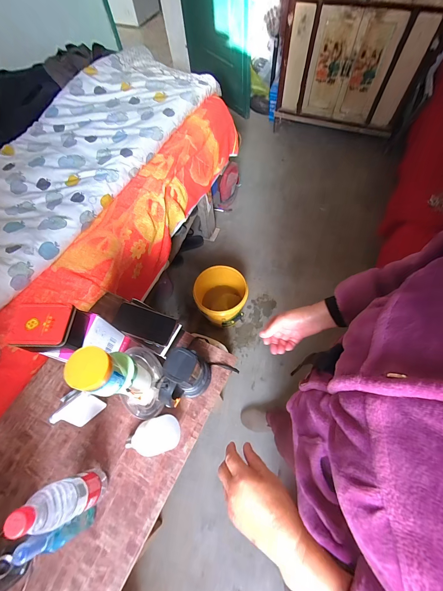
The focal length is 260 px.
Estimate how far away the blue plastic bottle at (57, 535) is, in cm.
43.9
